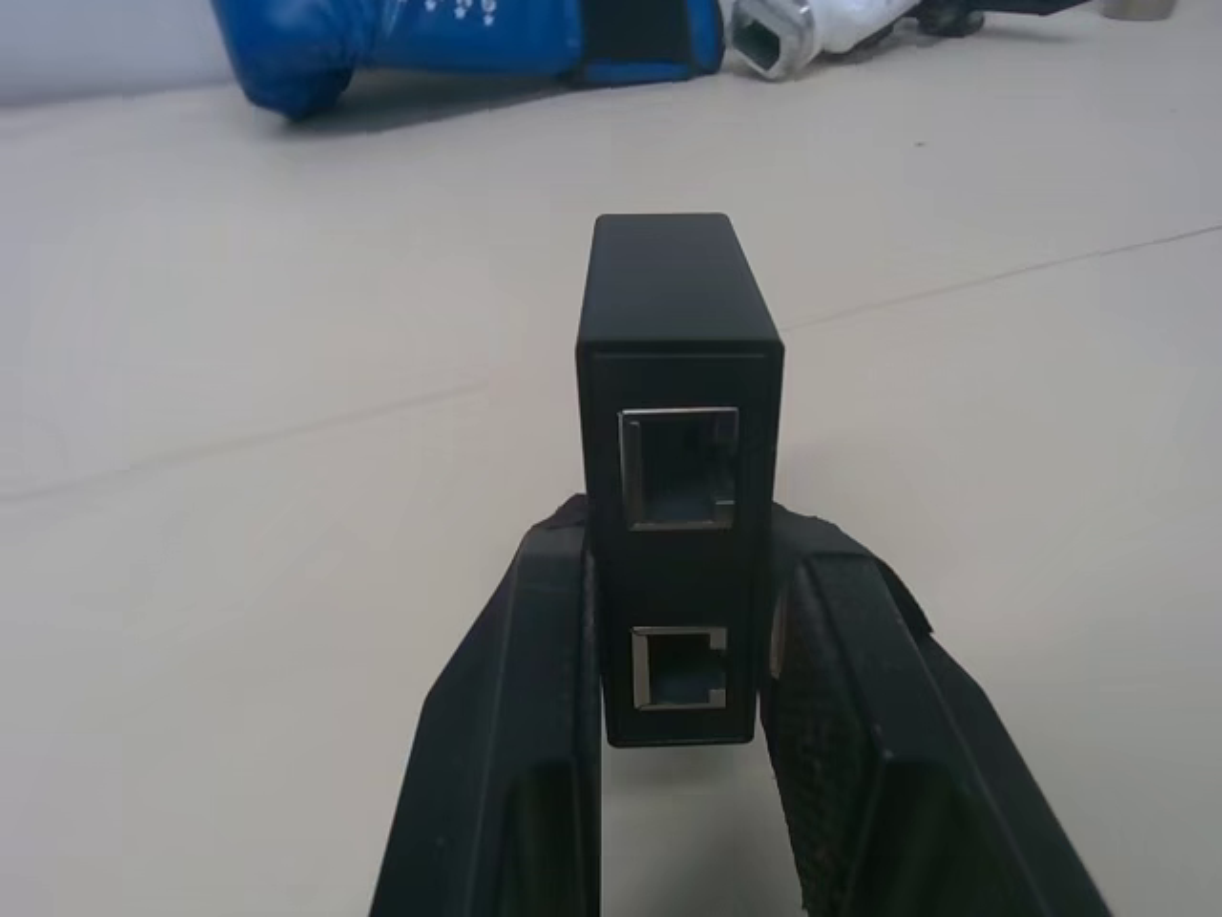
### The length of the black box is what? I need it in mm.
approximately 74 mm

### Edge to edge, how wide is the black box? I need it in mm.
approximately 19 mm

